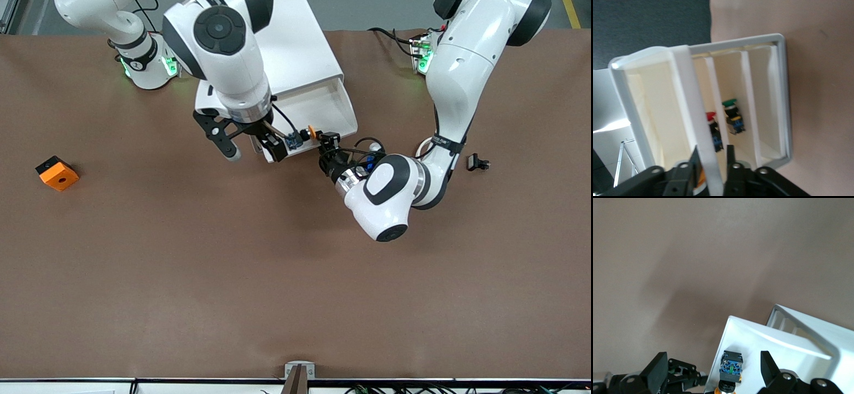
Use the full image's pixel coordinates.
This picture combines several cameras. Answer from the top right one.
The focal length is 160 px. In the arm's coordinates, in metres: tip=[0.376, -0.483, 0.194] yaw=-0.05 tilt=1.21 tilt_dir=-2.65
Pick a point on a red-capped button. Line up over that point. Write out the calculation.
Red-capped button: at (710, 118)
Where the gripper would land: (841, 108)
Error right in the image ≈ -0.131 m
Error up in the image ≈ -0.061 m
Image right, in the arm's axes = (cos(yaw), sin(yaw)) = (cos(-0.05), sin(-0.05)) = (0.999, -0.050)
Image up, in the arm's axes = (-sin(yaw), cos(yaw)) = (0.050, 0.999)
Move = error right · image right + error up · image up = -0.131 · (0.999, -0.050) + (-0.061) · (0.050, 0.999) = (-0.134, -0.054) m
New position = tip + move = (0.376, -0.483) + (-0.134, -0.054) = (0.242, -0.537) m
Length of the move = √((-0.134)² + (-0.054)²) = 0.144 m
Already lined up (within 0.02 m)? 0.144 ≥ 0.02, so no
